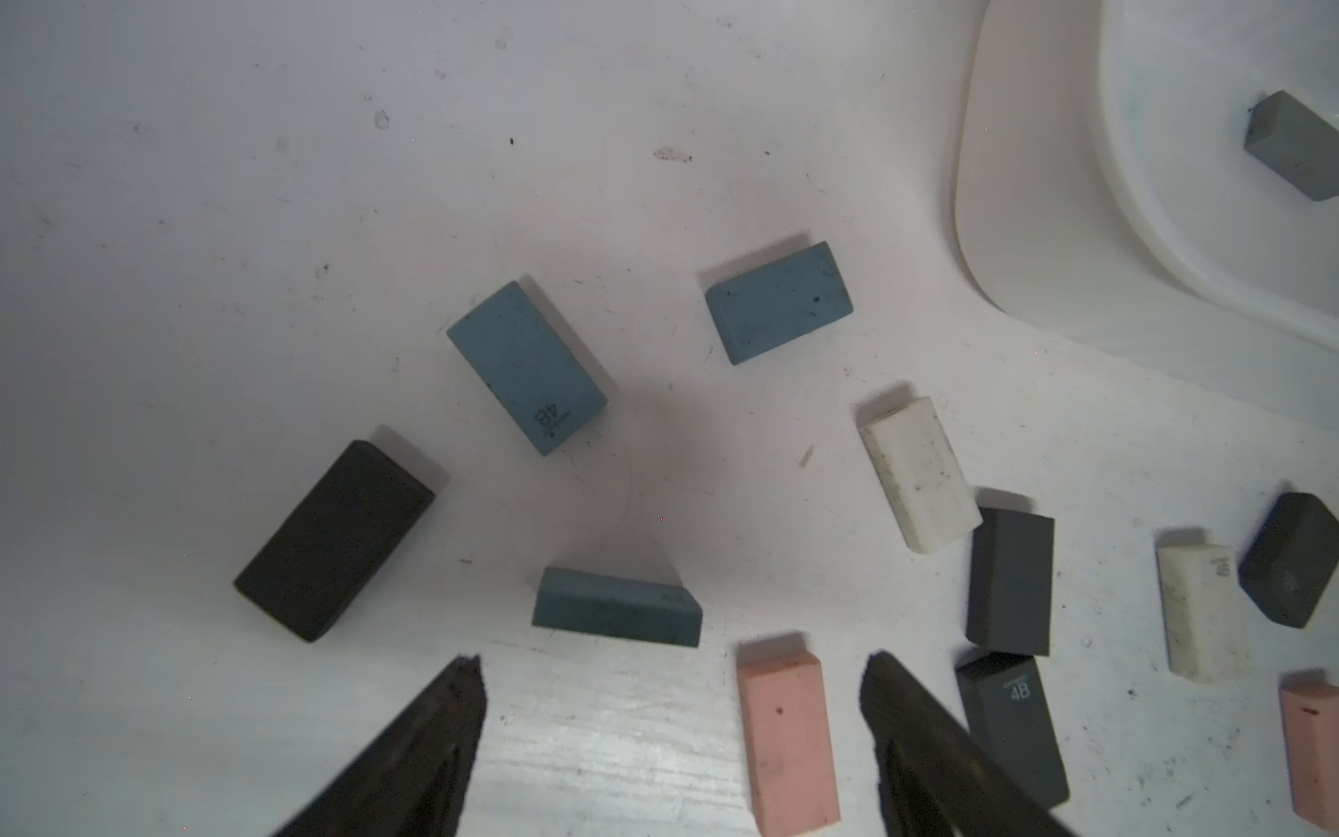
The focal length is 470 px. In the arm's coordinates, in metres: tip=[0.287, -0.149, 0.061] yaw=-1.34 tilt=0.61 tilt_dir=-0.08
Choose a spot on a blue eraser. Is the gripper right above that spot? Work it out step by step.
Blue eraser: at (615, 606)
Spot straight below the gripper: (645, 628)
Offset right in the image: about -0.007 m
Offset up in the image: about 0.006 m
Image right, in the arm's axes = (cos(yaw), sin(yaw)) = (cos(-1.34), sin(-1.34)) = (0.229, -0.973)
Image up, in the arm's axes = (-sin(yaw), cos(yaw)) = (0.973, 0.229)
Move = offset right * image right + offset up * image up = -0.007 * (0.229, -0.973) + 0.006 * (0.973, 0.229) = (0.004, 0.008) m
New position = tip + move = (0.287, -0.149) + (0.004, 0.008) = (0.291, -0.141) m
Length of the move = sqrt(0.004^2 + 0.008^2) = 0.009 m
Lined up (within 0.02 m)? 0.009 < 0.02, so yes
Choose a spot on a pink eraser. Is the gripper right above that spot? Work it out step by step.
Pink eraser: at (789, 739)
Spot straight below the gripper: (645, 628)
Offset right in the image: about 0.047 m
Offset up in the image: about -0.037 m
Image right, in the arm's axes = (cos(yaw), sin(yaw)) = (cos(-1.34), sin(-1.34)) = (0.229, -0.973)
Image up, in the arm's axes = (-sin(yaw), cos(yaw)) = (0.973, 0.229)
Move = offset right * image right + offset up * image up = 0.047 * (0.229, -0.973) + (-0.037) * (0.973, 0.229) = (-0.025, -0.054) m
New position = tip + move = (0.287, -0.149) + (-0.025, -0.054) = (0.262, -0.203) m
Length of the move = sqrt((-0.025)^2 + (-0.054)^2) = 0.060 m
Lined up (within 0.02 m)? 0.060 >= 0.02, so no
